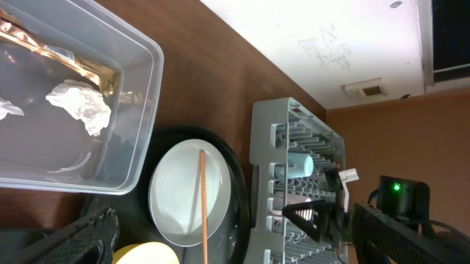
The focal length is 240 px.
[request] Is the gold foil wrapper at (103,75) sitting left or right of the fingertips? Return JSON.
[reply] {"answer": "left"}
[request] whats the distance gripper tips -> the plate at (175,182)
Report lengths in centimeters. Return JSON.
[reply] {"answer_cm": 34.5}
